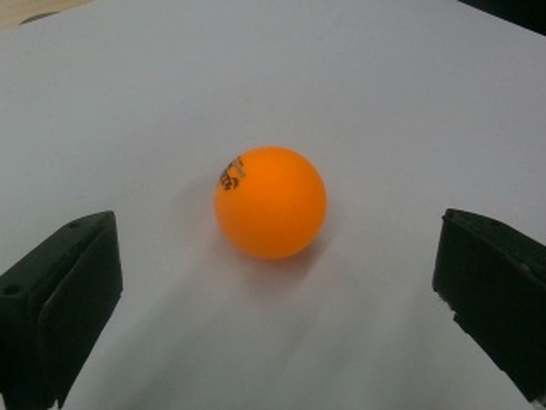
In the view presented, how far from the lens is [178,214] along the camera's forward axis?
0.149 m

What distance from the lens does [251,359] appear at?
122 mm

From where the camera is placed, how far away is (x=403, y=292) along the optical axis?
0.479 feet

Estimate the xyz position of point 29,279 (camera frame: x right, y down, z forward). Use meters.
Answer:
(-0.040, 0.012, 0.058)

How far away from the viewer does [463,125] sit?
213 millimetres

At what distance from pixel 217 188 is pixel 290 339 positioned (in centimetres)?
5.7

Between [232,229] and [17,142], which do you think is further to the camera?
[17,142]

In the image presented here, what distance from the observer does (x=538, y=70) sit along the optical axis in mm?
260

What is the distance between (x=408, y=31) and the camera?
0.268 m

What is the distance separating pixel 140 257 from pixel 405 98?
172 mm

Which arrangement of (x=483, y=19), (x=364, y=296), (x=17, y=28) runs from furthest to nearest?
(x=483, y=19) → (x=17, y=28) → (x=364, y=296)

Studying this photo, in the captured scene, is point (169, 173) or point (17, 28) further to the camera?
point (17, 28)

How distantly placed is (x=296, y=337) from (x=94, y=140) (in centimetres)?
12.3

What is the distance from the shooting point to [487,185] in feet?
0.618

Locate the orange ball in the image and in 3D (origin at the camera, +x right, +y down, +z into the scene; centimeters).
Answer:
(270, 202), at (-0.1, -0.1, 11.8)

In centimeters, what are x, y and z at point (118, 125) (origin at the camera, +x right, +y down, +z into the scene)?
(-7.5, -3.8, 17.3)

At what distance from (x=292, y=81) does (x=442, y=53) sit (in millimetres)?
114

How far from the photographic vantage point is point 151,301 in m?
0.127
